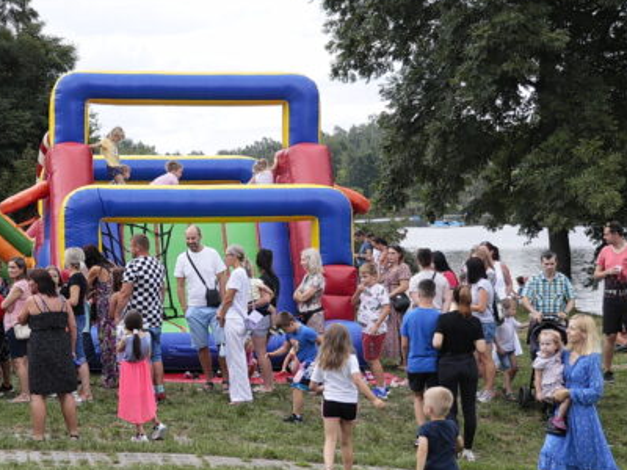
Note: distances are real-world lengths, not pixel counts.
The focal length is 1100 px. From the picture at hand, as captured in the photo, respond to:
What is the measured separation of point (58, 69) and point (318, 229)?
3088 centimetres

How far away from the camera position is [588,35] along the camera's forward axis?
23046 millimetres

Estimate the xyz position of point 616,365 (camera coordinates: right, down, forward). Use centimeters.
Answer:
(366, 158, 1345)

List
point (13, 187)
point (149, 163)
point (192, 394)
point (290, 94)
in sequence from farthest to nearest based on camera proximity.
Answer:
1. point (13, 187)
2. point (149, 163)
3. point (290, 94)
4. point (192, 394)

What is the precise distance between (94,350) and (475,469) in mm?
4930

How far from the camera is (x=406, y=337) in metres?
9.95

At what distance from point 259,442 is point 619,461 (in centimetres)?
349

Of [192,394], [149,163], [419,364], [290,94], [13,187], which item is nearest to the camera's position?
[419,364]

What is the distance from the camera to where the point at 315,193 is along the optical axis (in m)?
13.1

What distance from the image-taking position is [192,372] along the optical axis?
1259 cm

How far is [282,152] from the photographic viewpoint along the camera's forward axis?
15.5m

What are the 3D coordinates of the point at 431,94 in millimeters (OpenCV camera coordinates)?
(2455, -2913, 23115)

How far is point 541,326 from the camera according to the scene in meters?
11.0

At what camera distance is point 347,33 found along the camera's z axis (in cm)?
2398

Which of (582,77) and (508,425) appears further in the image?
(582,77)

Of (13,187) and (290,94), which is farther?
(13,187)

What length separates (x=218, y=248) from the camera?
16.2 m

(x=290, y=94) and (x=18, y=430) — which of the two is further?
(x=290, y=94)

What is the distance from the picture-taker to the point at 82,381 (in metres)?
10.9

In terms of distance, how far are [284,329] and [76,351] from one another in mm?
2142

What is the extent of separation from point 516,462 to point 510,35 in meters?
12.1

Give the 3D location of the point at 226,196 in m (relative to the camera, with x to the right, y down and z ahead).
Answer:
(-1.02, -0.45, 12.90)

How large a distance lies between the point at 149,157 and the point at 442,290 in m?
10.0
